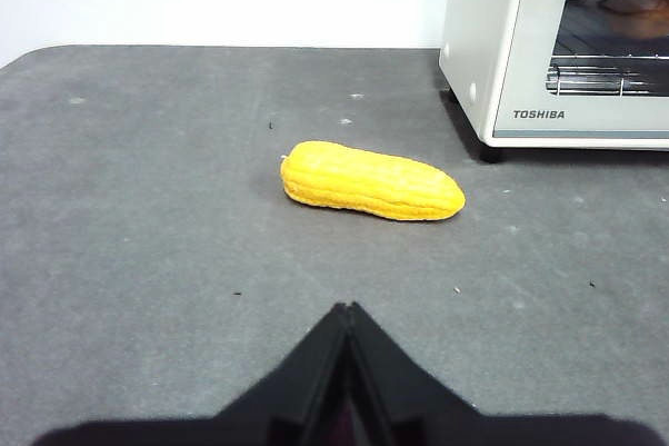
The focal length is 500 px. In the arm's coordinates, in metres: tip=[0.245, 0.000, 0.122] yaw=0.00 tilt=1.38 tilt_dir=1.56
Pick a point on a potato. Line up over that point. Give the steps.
Potato: pixel (657, 16)
Where the gripper would land: below the picture
Gap right in the picture ≈ 0.222 m
Gap up in the picture ≈ 0.295 m
Picture right, in the arm's axes = (cos(yaw), sin(yaw)) = (cos(0.00), sin(0.00)) = (1.000, 0.000)
Picture up, in the arm's axes = (-sin(yaw), cos(yaw)) = (0.000, 1.000)
Move = gap right * picture right + gap up * picture up = 0.222 * (1.000, 0.000) + 0.295 * (0.000, 1.000) = (0.222, 0.295) m
Target = tip + move = (0.245, 0.000) + (0.222, 0.295) = (0.467, 0.295) m
Length of the move = sqrt(0.222^2 + 0.295^2) = 0.369 m
Lined up to begin with (within 0.02 m)? 0.369 >= 0.02, so no
